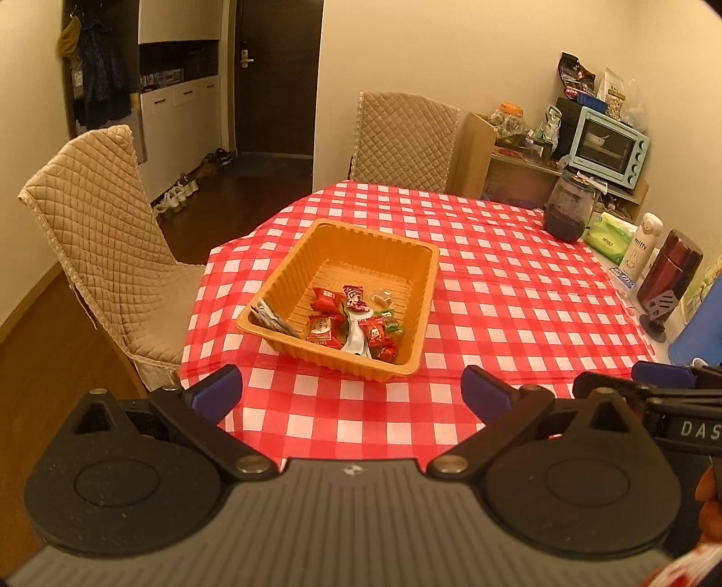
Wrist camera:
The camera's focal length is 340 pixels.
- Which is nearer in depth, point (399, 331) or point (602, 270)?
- point (399, 331)
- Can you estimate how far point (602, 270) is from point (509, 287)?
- 0.328 m
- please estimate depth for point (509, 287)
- 0.579 m
